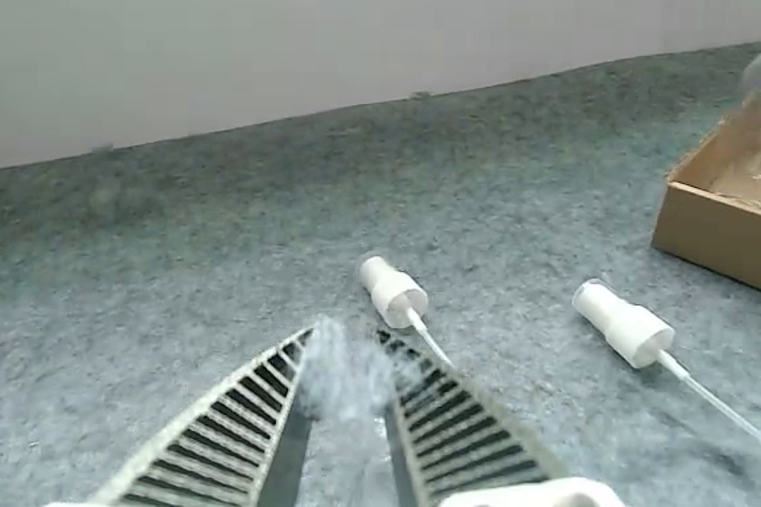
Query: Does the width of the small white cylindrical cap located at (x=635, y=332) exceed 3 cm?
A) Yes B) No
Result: B)
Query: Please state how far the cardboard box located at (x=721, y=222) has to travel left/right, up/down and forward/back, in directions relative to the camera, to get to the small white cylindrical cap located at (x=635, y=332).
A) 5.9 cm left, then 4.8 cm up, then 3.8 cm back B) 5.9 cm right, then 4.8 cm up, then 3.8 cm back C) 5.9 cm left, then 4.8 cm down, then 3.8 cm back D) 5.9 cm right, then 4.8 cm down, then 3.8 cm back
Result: C)
